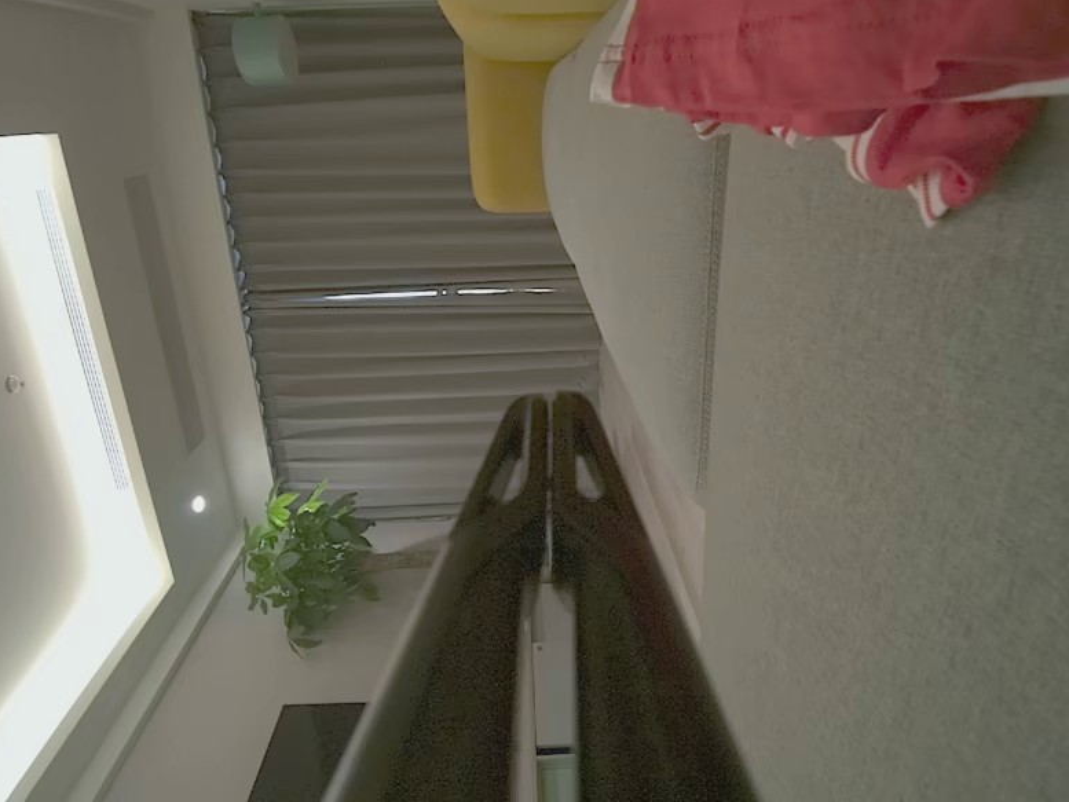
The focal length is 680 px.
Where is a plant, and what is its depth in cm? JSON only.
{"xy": [306, 549], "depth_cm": 337.2}
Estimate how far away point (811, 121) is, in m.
0.152
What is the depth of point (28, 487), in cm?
273.6
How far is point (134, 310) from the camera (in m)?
3.248
